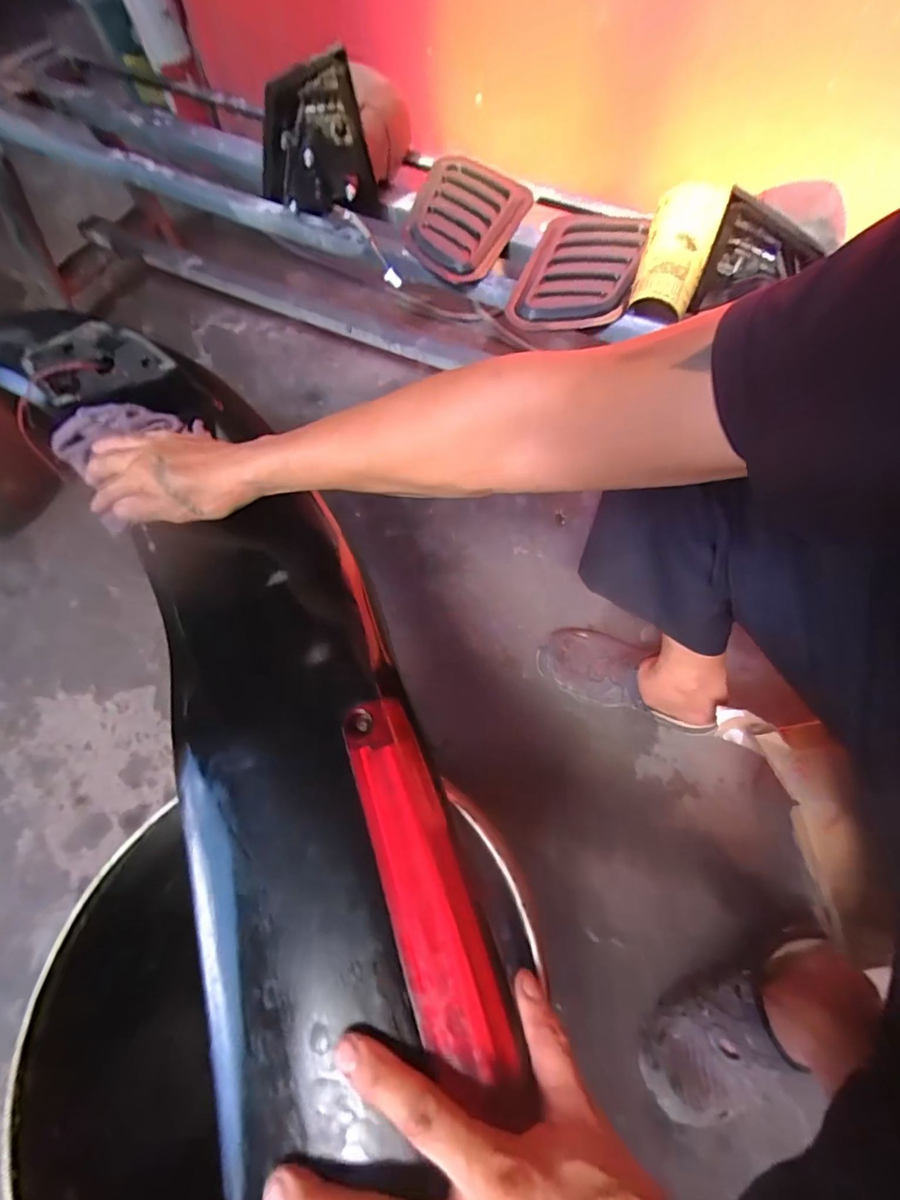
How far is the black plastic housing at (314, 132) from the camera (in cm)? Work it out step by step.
Opposite edges: (331, 48), (371, 217)
Actual size ≈ 21.6 cm
Size in the image = √((371 − 331)² + (217 − 48)²) = 174 px
Focal length ≈ 470 px
Depth = focal length × actual size / size in the image = 470 × 21.6 / 174 = 58.3 cm
